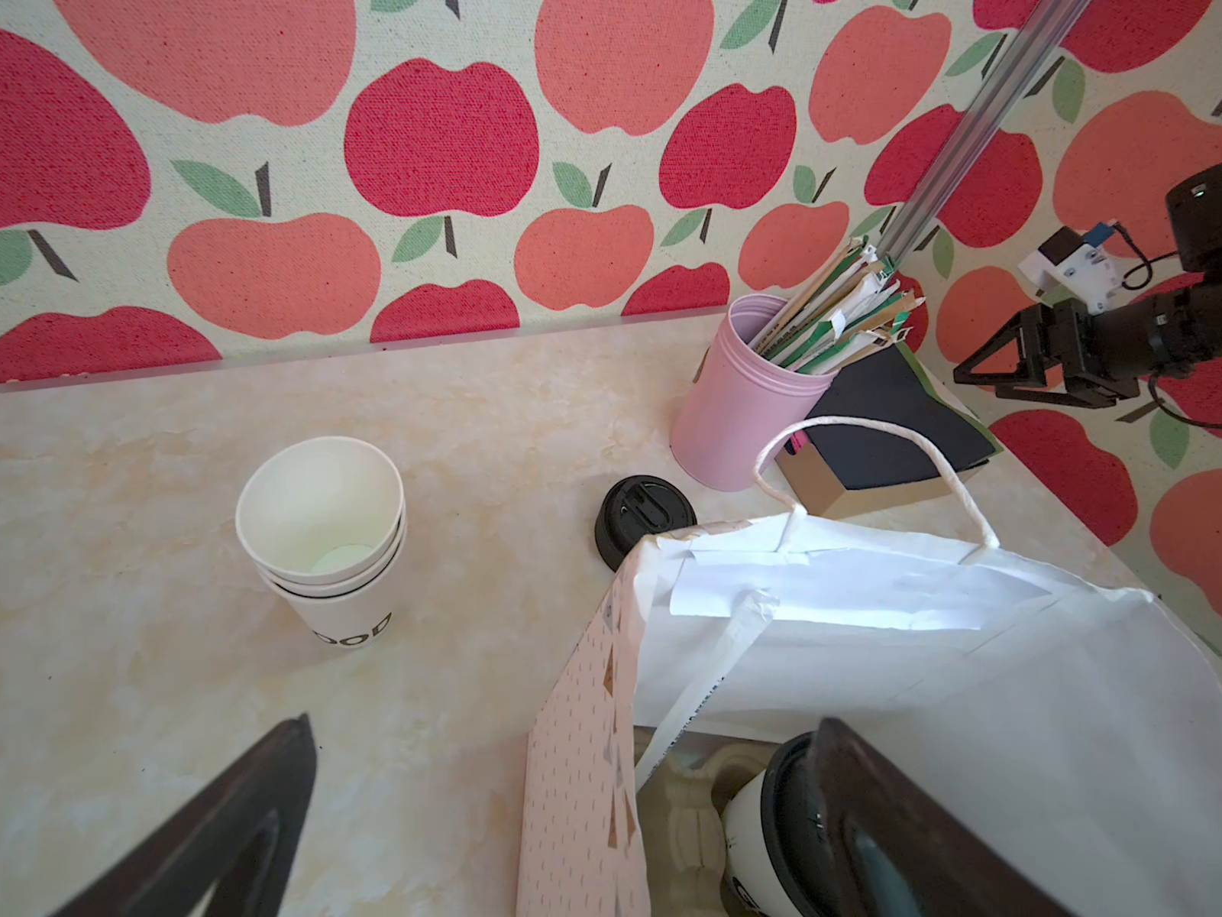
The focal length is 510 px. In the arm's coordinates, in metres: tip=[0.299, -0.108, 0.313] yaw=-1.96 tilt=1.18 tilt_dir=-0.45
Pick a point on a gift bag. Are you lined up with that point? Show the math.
Gift bag: at (1026, 685)
Where the gripper would land if it went straight down: (483, 871)
Gap right in the picture ≈ 0.235 m
Gap up in the picture ≈ 0.051 m
Picture right, in the arm's axes = (cos(yaw), sin(yaw)) = (cos(-1.96), sin(-1.96)) = (-0.379, -0.925)
Picture up, in the arm's axes = (-sin(yaw), cos(yaw)) = (0.925, -0.379)
Move = gap right × picture right + gap up × picture up = 0.235 × (-0.379, -0.925) + 0.051 × (0.925, -0.379) = (-0.042, -0.237) m
Goal = tip + move = (0.299, -0.108) + (-0.042, -0.237) = (0.257, -0.345) m
Length of the move = √((-0.042)² + (-0.237)²) = 0.241 m
Lined up (within 0.02 m)? 0.241 ≥ 0.02, so no
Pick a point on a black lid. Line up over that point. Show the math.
Black lid: at (644, 507)
Where the gripper would land if it went straight down: (483, 871)
Gap right in the picture ≈ 0.121 m
Gap up in the picture ≈ 0.237 m
Picture right, in the arm's axes = (cos(yaw), sin(yaw)) = (cos(-1.96), sin(-1.96)) = (-0.379, -0.925)
Picture up, in the arm's axes = (-sin(yaw), cos(yaw)) = (0.925, -0.379)
Move = gap right × picture right + gap up × picture up = 0.121 × (-0.379, -0.925) + 0.237 × (0.925, -0.379) = (0.173, -0.202) m
Goal = tip + move = (0.299, -0.108) + (0.173, -0.202) = (0.472, -0.310) m
Length of the move = √(0.173² + (-0.202)²) = 0.266 m
Lined up already (within 0.02 m)? 0.266 ≥ 0.02, so no
